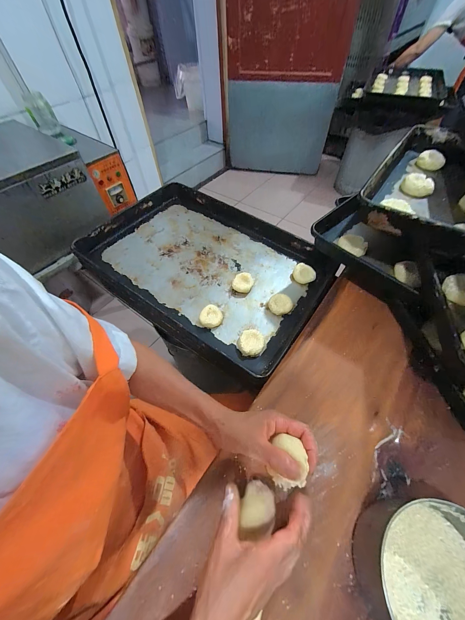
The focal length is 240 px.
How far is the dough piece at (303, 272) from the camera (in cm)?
61.6
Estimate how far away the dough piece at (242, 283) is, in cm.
59.5
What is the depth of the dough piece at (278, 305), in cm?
55.9
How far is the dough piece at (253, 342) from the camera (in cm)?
50.7
